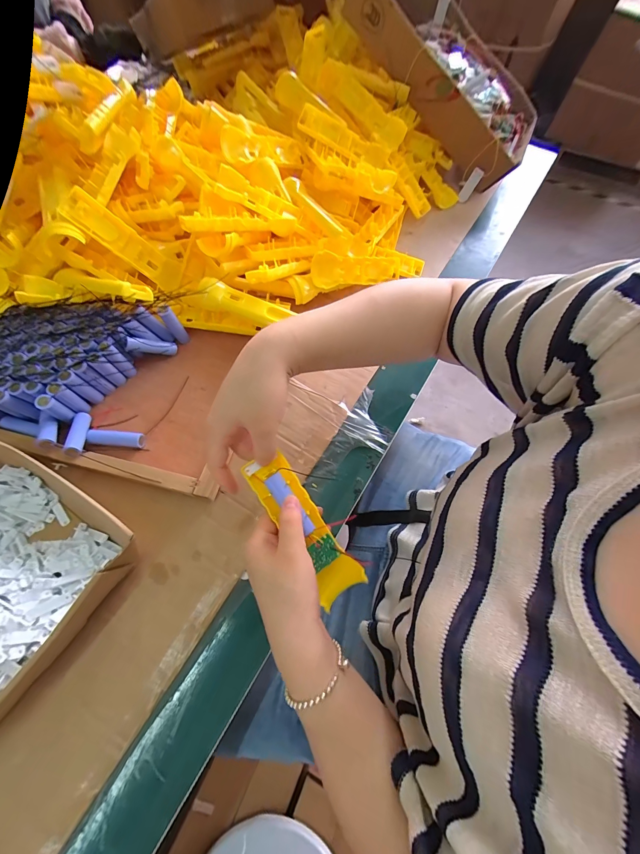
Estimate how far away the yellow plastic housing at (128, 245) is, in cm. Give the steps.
Edge pixels: (65, 201), (179, 285)
Real span ≈ 20.0 cm
Span in pixels = sqrt((179 - 65)^2 + (285 - 201)^2) = 142 px
Focal length ≈ 320 px
Distance from the camera = focal length * real span / span in pixels = 320 * 20.0 / 142 = 45.1 cm
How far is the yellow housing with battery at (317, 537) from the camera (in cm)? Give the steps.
Edge pixels: (246, 464), (331, 607)
Real span ≈ 16.4 cm
Span in pixels = sqrt((331 - 246)^2 + (607 - 464)^2) = 166 px
Distance from the camera = focal length * real span / span in pixels = 320 * 16.4 / 166 = 31.6 cm
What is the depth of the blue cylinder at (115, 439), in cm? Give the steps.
Edge pixels: (86, 436), (144, 442)
Real span ≈ 7.5 cm
Span in pixels = sqrt((144 - 86)^2 + (442 - 436)^2) = 58 px
Distance from the camera = focal length * real span / span in pixels = 320 * 7.5 / 58 = 41.4 cm
